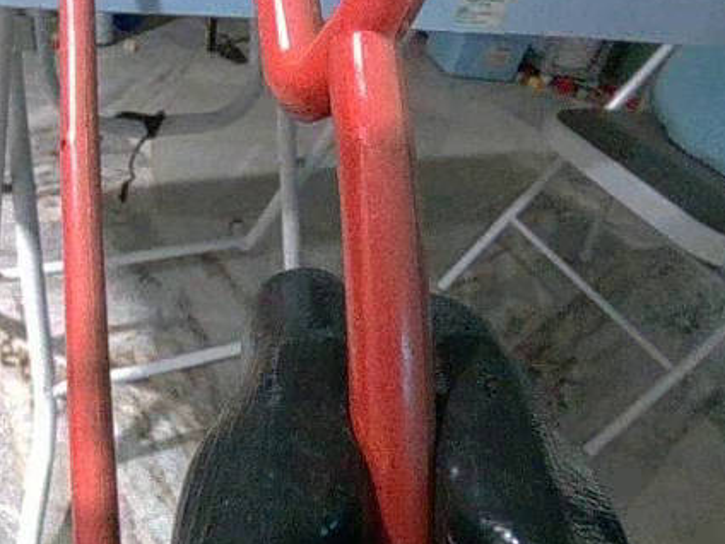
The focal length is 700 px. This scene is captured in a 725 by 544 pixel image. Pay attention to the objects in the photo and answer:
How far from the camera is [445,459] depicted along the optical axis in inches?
2.41

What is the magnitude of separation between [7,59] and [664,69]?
98.3cm

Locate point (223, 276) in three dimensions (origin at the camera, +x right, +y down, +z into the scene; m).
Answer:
(-0.240, 0.009, 1.179)

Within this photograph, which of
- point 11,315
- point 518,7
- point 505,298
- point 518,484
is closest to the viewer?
point 518,484

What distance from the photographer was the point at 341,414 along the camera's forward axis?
64mm

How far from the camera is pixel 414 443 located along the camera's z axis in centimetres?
6.1

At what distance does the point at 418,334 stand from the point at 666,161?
110.3 cm

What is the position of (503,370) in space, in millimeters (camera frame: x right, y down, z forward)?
(14, 10, 70)

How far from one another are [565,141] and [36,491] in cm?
85.3

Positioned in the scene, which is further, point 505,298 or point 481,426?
point 505,298

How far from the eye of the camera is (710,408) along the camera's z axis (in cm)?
125.9

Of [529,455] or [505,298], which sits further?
[505,298]

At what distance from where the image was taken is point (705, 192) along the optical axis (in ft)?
3.285

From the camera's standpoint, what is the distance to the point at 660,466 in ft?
3.643

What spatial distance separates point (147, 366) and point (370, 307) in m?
0.910

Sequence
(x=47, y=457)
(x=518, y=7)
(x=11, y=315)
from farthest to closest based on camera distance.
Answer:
(x=11, y=315) > (x=47, y=457) > (x=518, y=7)

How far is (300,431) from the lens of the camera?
0.061 metres

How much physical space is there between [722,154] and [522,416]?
115.0 cm

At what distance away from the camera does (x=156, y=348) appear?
3.344 ft

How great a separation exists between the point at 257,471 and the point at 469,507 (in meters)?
0.018

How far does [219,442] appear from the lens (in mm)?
66

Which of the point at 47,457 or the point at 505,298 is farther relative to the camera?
the point at 505,298

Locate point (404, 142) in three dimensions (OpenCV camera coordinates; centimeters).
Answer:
(0.4, -1.2, 6.3)
